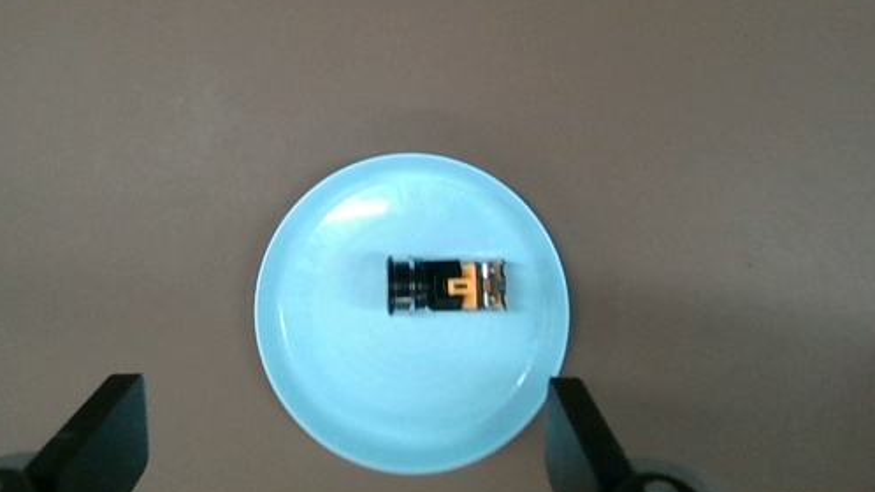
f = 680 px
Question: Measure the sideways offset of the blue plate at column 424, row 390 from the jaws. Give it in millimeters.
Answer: right by 31 millimeters

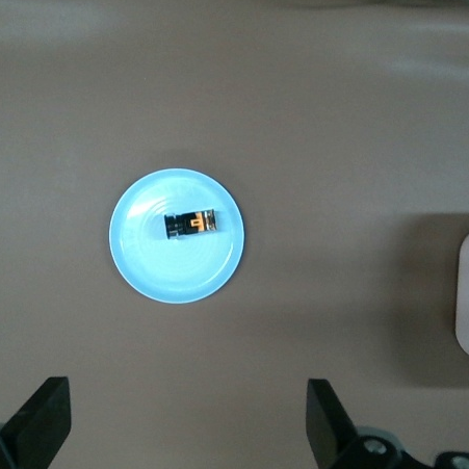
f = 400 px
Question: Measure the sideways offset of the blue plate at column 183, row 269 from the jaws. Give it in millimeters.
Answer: left by 33 millimeters

